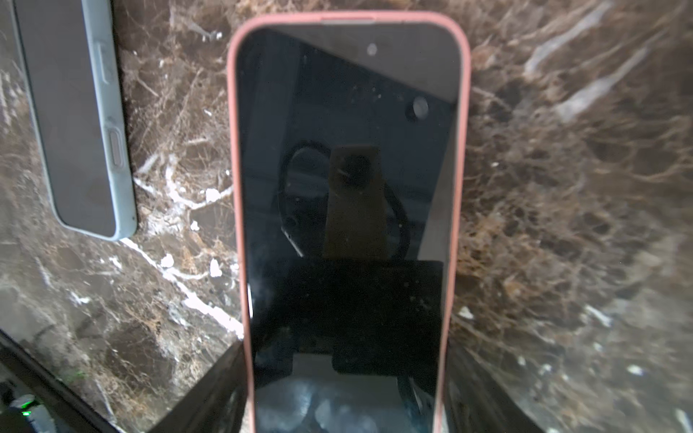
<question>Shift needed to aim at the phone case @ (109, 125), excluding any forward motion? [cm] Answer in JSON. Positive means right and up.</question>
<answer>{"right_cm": -13.2, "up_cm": 7.0}</answer>
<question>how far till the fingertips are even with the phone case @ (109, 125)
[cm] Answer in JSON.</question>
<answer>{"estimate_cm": 7.7}</answer>
